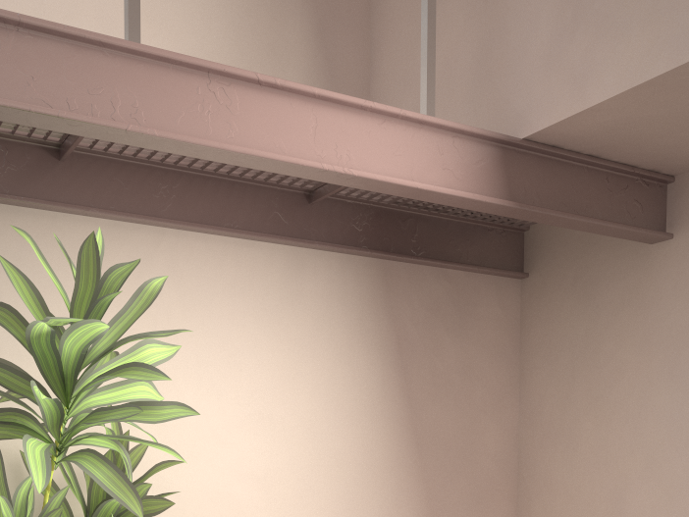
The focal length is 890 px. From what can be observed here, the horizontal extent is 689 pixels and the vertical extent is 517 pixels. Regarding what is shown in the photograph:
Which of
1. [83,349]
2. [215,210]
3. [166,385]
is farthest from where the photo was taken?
[215,210]

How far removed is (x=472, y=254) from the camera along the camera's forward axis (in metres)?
3.68

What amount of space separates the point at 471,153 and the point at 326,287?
76 centimetres

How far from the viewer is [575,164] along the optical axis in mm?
3050

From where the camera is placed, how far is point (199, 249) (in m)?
3.08

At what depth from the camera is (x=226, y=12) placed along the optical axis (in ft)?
11.2

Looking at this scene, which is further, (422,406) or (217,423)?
(422,406)

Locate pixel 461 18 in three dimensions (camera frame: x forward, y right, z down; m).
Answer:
(3.26, 0.38, -0.74)

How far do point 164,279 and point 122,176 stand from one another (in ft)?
2.46

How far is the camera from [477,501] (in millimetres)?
3495

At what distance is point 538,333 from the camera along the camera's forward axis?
3675mm

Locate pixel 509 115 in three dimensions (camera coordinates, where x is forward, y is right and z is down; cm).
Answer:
(297, 50, -41)

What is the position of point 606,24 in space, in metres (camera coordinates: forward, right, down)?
(2.69, 0.70, -0.59)

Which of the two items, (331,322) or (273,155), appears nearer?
(273,155)

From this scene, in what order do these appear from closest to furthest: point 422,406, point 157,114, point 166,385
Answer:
1. point 157,114
2. point 166,385
3. point 422,406

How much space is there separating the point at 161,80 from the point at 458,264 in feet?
5.23

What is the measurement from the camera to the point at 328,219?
335cm

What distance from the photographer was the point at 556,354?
3565 mm

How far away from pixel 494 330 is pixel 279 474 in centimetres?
114

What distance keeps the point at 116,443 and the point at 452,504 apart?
1.61 meters

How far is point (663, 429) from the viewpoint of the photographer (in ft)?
10.1

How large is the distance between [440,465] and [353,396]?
18.7 inches

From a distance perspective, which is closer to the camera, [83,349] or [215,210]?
[83,349]
